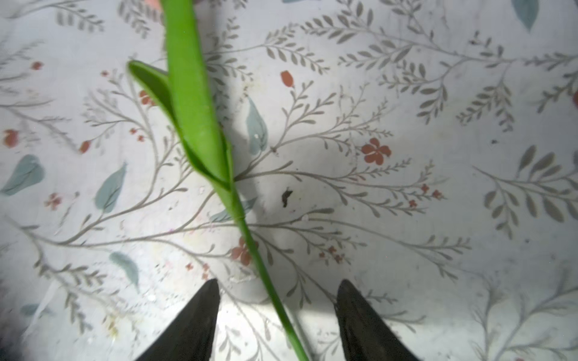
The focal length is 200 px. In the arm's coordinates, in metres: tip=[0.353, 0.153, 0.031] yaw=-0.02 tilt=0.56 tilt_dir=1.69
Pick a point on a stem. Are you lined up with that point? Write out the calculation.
Stem: pixel (241, 223)
Spot straight below the gripper: (279, 274)
Error right in the picture ≈ -0.021 m
Error up in the picture ≈ 0.027 m
Picture right, in the arm's axes = (cos(yaw), sin(yaw)) = (cos(-0.02), sin(-0.02)) = (1.000, -0.020)
Picture up, in the arm's axes = (-sin(yaw), cos(yaw)) = (0.020, 1.000)
Move = error right · picture right + error up · picture up = -0.021 · (1.000, -0.020) + 0.027 · (0.020, 1.000) = (-0.020, 0.027) m
Target = tip + move = (0.353, 0.153) + (-0.020, 0.027) = (0.333, 0.180) m
Distance to move = √((-0.020)² + 0.027²) = 0.034 m
Lined up (within 0.02 m)? 0.034 ≥ 0.02, so no
